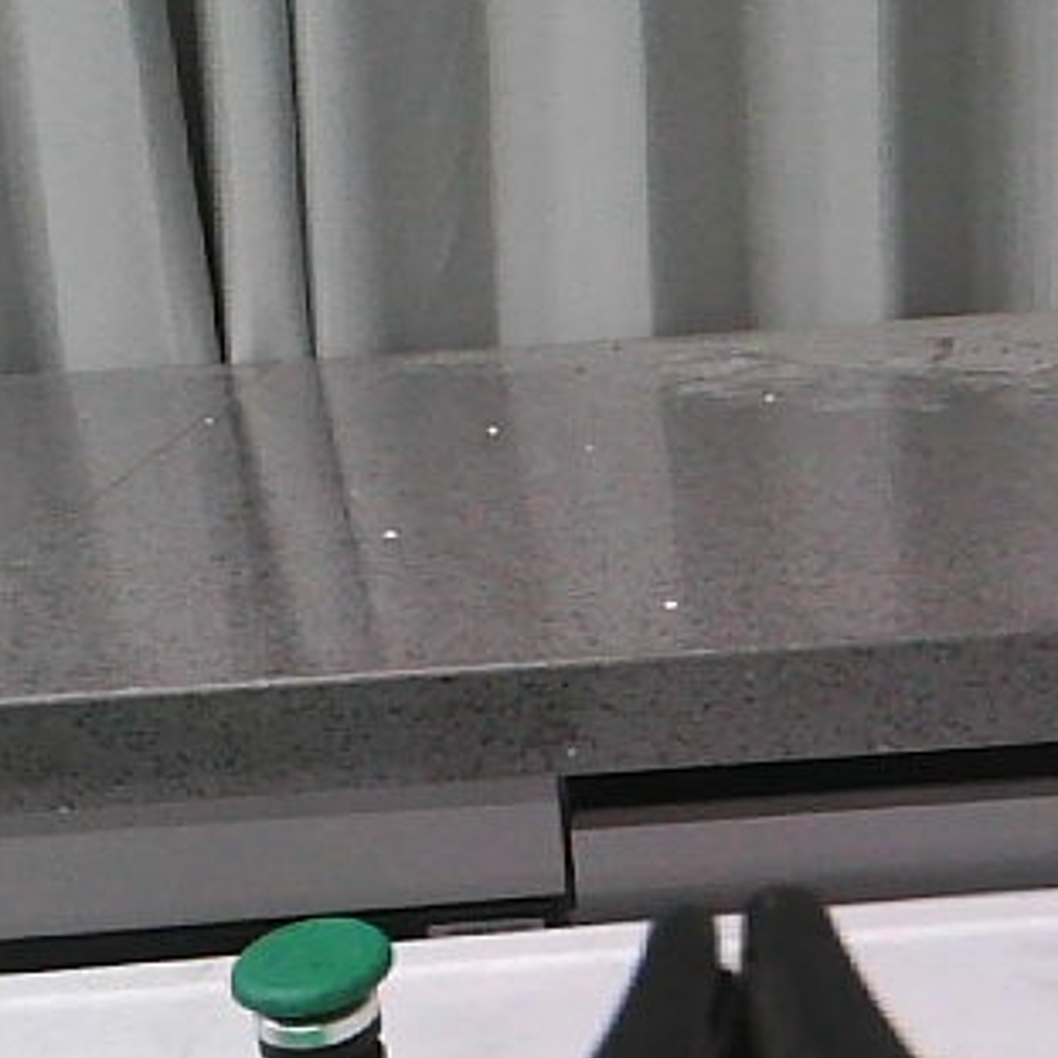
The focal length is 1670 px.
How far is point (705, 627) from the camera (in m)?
0.551
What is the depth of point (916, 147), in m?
1.096
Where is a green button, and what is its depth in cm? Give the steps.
Pixel: (311, 967)
Edge pixels: (231, 981), (389, 958)
Apparent size = √((389 - 231)² + (981 - 958)²) = 160 px
True size ≈ 3.7 cm
Depth = focal length × true size / apparent size = 1670 × 3.7 / 160 = 38.6 cm
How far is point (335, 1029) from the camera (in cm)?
39.7
